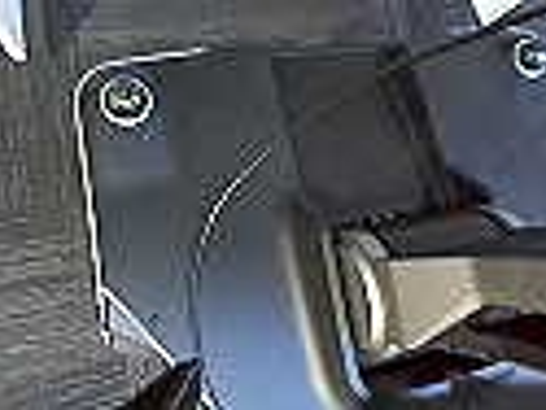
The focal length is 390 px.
closest to cam between pixel (67, 106) and pixel (495, 259)? Reply in plain English.
Answer: Of pixel (495, 259) and pixel (67, 106), the one nearer the lens is pixel (495, 259).
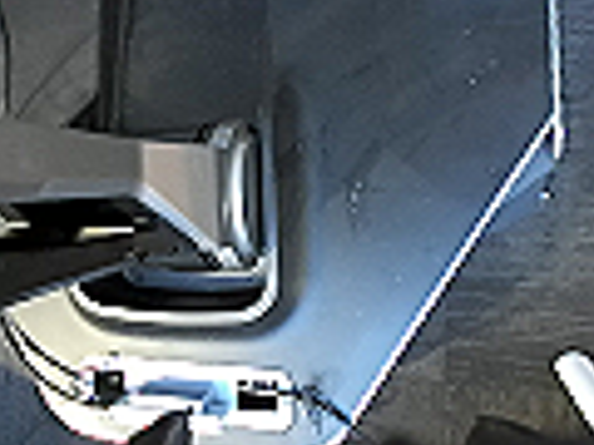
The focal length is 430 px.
closest to cam between pixel (210, 46) and pixel (344, 210)? Reply in plain English.
Answer: Of pixel (344, 210) and pixel (210, 46), the one nearer the lens is pixel (344, 210).
